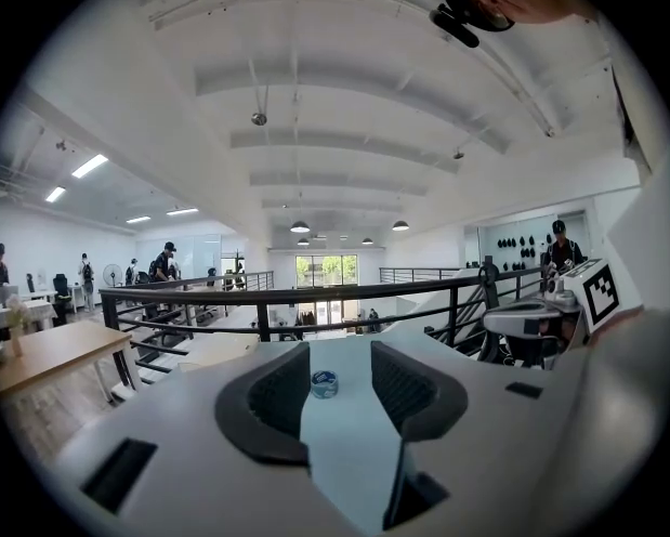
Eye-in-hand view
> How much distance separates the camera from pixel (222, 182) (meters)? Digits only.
2.76
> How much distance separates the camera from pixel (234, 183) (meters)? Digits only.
3.26
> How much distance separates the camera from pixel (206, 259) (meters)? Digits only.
4.31
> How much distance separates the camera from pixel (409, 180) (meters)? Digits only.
4.42
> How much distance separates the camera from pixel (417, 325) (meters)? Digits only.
2.74
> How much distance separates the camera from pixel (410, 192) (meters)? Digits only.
4.92
